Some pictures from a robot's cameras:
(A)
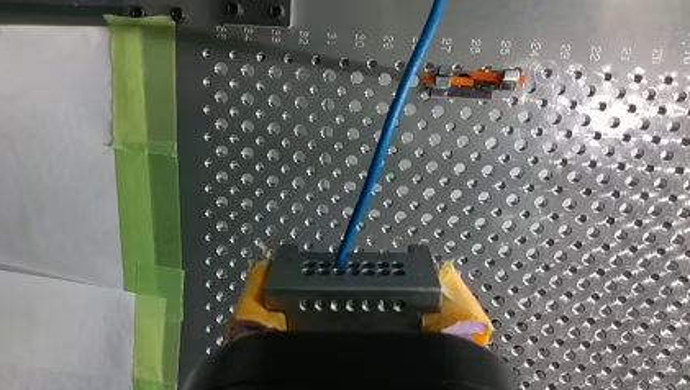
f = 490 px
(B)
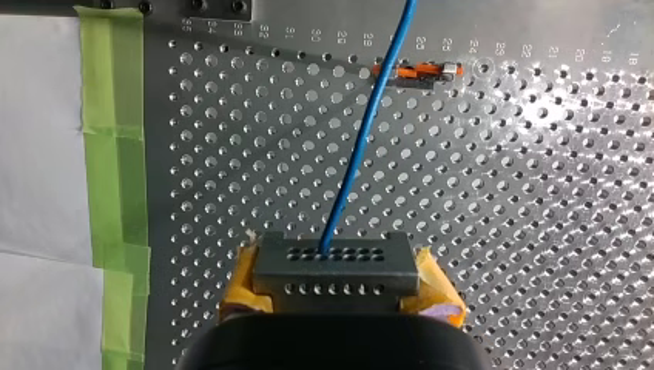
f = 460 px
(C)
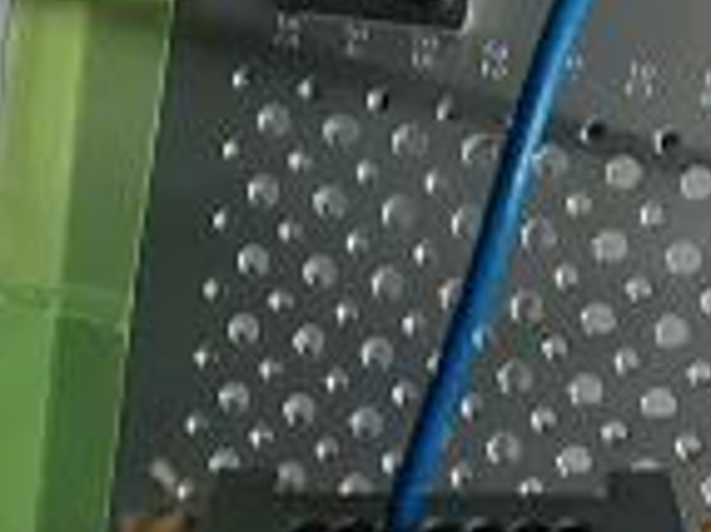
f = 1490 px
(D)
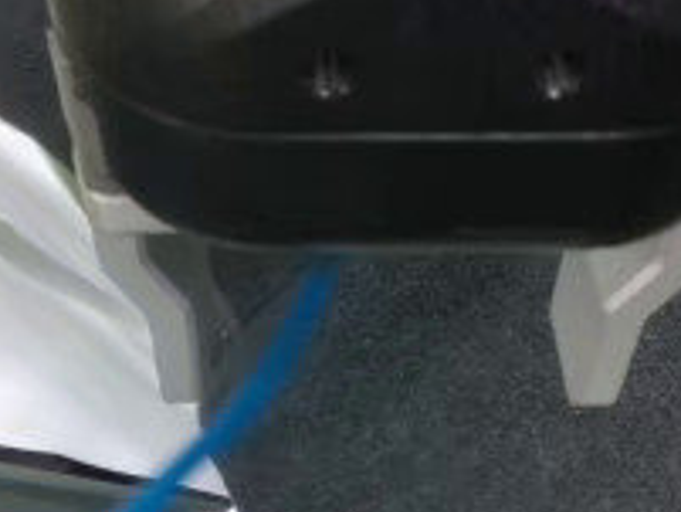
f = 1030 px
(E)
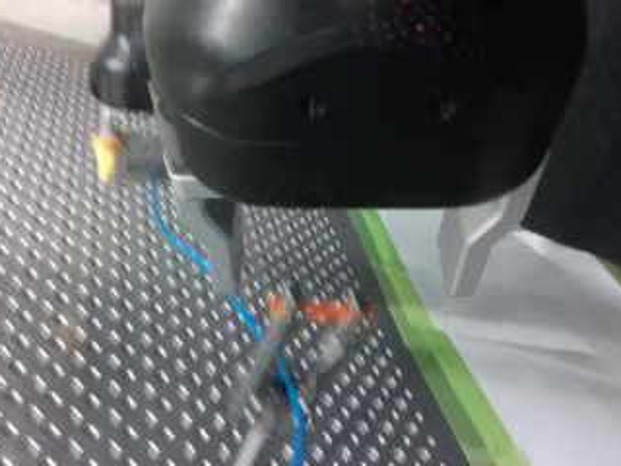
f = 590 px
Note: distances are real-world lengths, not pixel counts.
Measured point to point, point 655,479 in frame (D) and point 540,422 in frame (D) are 7.2 centimeters apart.
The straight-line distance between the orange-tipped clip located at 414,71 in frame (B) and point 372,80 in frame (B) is 16.1 centimeters.
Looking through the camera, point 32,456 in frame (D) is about 45.9 centimeters away.
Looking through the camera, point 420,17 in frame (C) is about 41.0 centimeters away.
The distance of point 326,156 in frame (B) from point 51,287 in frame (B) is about 27.7 centimeters.
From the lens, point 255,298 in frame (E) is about 45.2 centimeters away.
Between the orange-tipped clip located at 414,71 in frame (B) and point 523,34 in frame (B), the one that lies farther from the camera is point 523,34 in frame (B).
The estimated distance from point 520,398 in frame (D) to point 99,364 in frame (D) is 26.0 centimeters.
